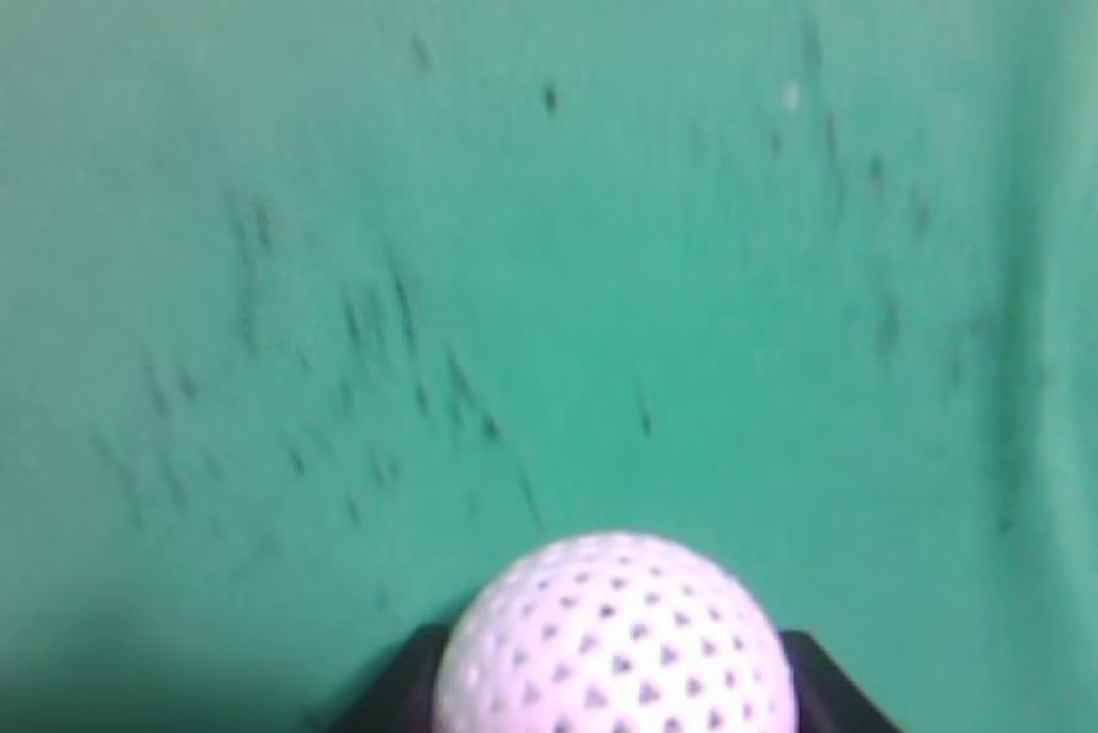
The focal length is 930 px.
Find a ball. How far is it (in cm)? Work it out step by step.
Location: (615, 724)
Edge pixels: (434, 723), (796, 723)
Size in the image = 796 − 434 = 362 px
Actual size ≈ 3.8 cm
Distance = focal length × actual size ÷ size in the image = 930 × 3.8 ÷ 362 = 9.8 cm
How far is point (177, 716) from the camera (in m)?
0.142
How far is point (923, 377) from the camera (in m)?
0.131
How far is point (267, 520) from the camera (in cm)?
13.5
